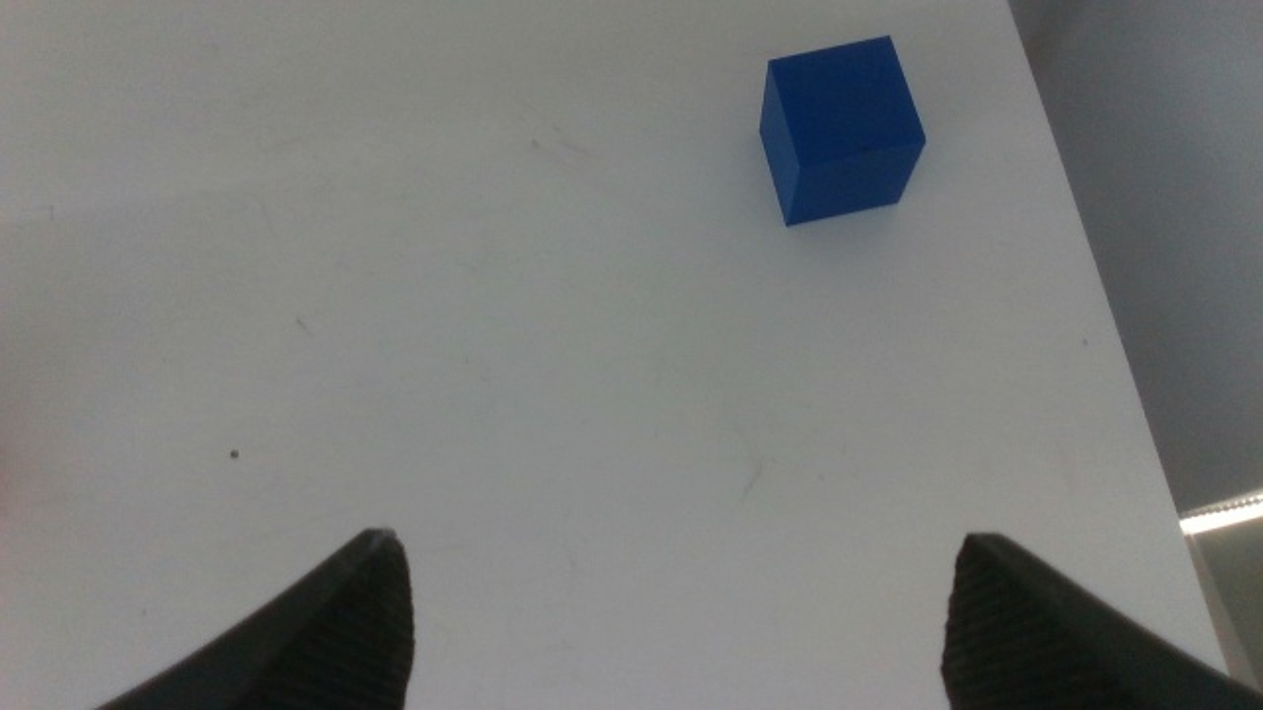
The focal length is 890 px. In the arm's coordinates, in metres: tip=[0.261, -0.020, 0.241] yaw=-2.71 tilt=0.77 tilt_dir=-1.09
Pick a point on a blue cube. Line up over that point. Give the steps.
Blue cube: at (839, 127)
Where the gripper would land: (677, 702)
Gap right in the picture ≈ 0.067 m
Gap up in the picture ≈ 0.205 m
Picture right, in the arm's axes = (cos(yaw), sin(yaw)) = (cos(-2.71), sin(-2.71)) = (-0.908, -0.418)
Picture up, in the arm's axes = (-sin(yaw), cos(yaw)) = (0.418, -0.908)
Move = gap right × picture right + gap up × picture up = 0.067 × (-0.908, -0.418) + 0.205 × (0.418, -0.908) = (0.025, -0.214) m
Target = tip + move = (0.261, -0.020) + (0.025, -0.214) = (0.286, -0.234) m
Distance to move = √(0.025² + (-0.214)²) = 0.215 m
Lined up to begin with (within 0.02 m)? 0.215 ≥ 0.02, so no
